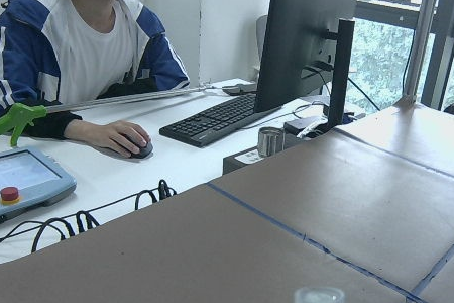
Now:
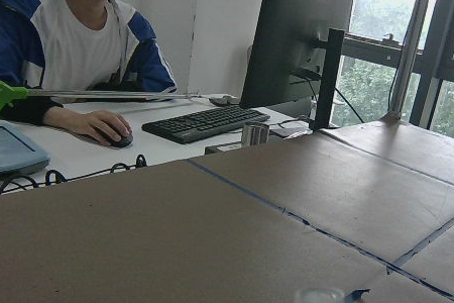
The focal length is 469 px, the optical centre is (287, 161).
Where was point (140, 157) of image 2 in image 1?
[162, 181]
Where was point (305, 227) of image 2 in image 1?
[325, 256]
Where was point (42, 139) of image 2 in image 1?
[66, 156]
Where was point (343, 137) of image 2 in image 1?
[358, 134]
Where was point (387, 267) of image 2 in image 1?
[406, 297]
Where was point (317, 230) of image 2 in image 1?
[337, 259]
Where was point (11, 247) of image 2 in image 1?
out of view
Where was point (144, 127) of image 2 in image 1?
[162, 132]
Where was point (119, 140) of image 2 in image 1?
[139, 152]
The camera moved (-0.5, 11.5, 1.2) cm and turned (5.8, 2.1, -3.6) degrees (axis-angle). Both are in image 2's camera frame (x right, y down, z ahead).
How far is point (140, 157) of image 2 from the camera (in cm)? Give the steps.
In image 1: (162, 181)
Lens distortion: small
Corrected for the turn = (162, 181) rotated by (-5.8, -2.1, 3.6) degrees = (140, 221)
Parallax in y = 221 − 157 = 64 px
Pixels from centre = 221 − 161 = 60 px
Depth = (focal length × move down − pixels from centre × move ahead) ÷ parallax = (469 × 11.5 − 60 × 1.2) ÷ 64 = (5393.5 − 72) ÷ 64 = 5321.5 ÷ 64 = 83.1 cm
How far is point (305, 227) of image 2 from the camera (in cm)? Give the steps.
In image 1: (325, 256)
Lens distortion: small
Corrected for the turn = (325, 256) rotated by (-5.8, -2.1, 3.6) degrees = (301, 308)
Parallax in y = 308 − 227 = 81 px
Pixels from centre = 308 − 161 = 147 px
Depth = (focal length × move down − pixels from centre × move ahead) ÷ parallax = (469 × 11.5 − 147 × 1.2) ÷ 81 = (5393.5 − 176.4) ÷ 81 = 5217.1 ÷ 81 = 64.4 cm
